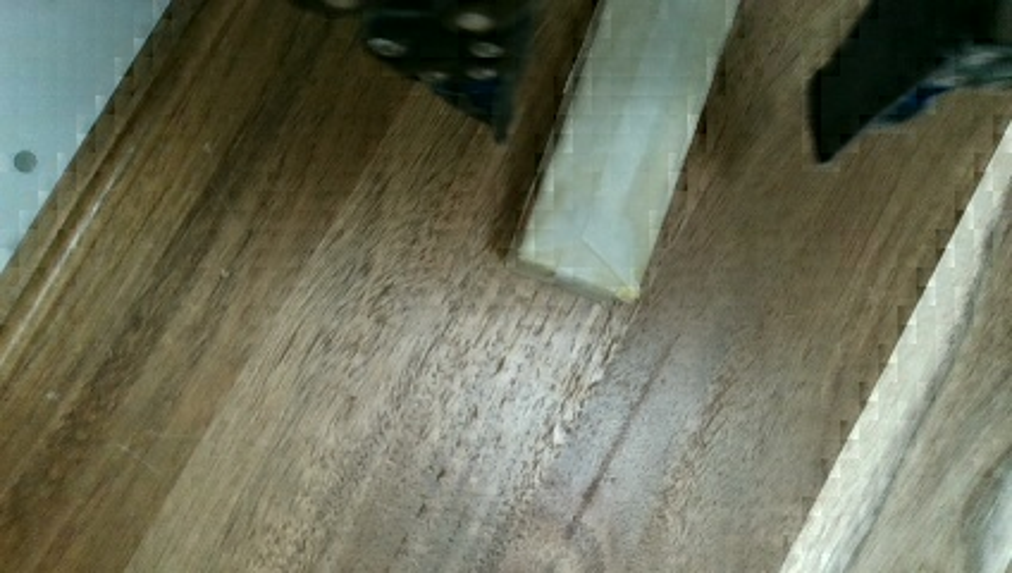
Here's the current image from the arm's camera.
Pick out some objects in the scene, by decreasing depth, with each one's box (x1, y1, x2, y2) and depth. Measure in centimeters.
pale wooden block: [780, 129, 1012, 573], 22.1 cm
pale wooden block: [516, 0, 738, 301], 19.0 cm

